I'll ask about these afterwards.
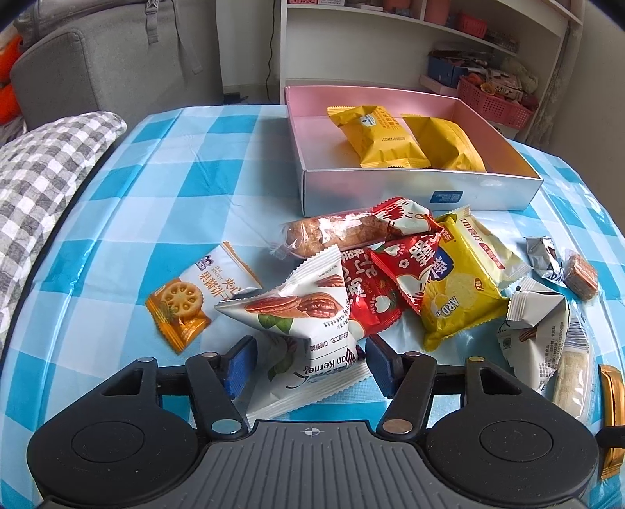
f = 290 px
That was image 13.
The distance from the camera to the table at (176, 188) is 0.251 metres.
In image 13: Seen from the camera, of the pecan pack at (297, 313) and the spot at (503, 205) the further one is the spot at (503, 205).
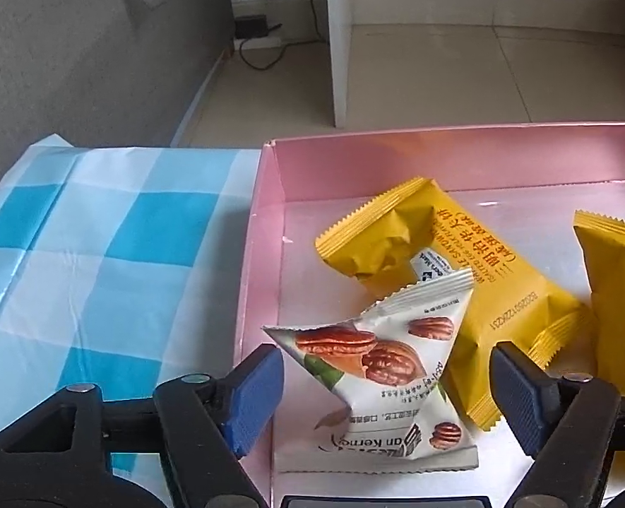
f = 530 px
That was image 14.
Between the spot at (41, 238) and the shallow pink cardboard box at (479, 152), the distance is 0.273 metres.
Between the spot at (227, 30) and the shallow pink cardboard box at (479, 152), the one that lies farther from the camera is the spot at (227, 30).
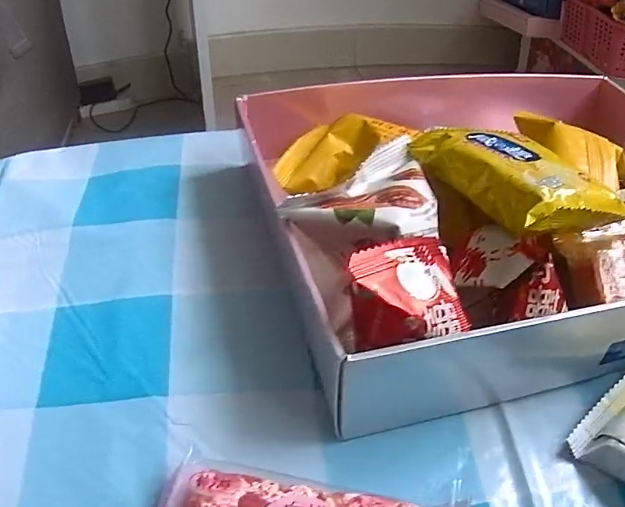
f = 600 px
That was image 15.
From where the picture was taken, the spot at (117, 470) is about 0.195 metres away.
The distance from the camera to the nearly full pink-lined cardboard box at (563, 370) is 0.217 metres.
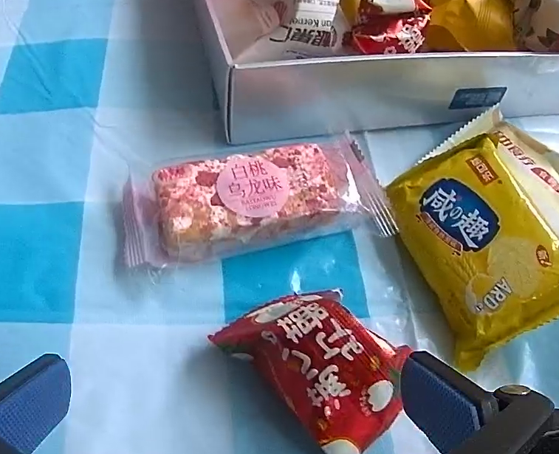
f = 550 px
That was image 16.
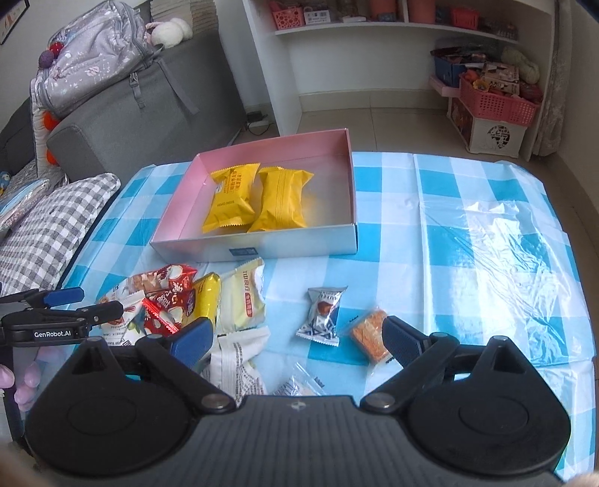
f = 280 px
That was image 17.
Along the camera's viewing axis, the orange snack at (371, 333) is 0.227 metres out.
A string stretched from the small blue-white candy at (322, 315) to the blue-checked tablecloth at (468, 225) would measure 0.213 metres.
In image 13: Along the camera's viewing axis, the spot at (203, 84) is 0.734 metres out.
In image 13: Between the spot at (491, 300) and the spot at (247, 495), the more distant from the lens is the spot at (491, 300).
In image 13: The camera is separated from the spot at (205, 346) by 0.168 metres.
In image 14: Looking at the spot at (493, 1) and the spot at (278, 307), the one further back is the spot at (493, 1).
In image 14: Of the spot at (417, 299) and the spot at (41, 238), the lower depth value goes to the spot at (417, 299).
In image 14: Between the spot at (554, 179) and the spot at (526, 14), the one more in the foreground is the spot at (554, 179).
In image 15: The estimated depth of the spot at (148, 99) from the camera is 1.159 metres.
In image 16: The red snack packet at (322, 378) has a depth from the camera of 0.167 metres.
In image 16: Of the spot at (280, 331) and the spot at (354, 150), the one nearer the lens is the spot at (280, 331).
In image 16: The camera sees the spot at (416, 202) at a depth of 0.221 metres.
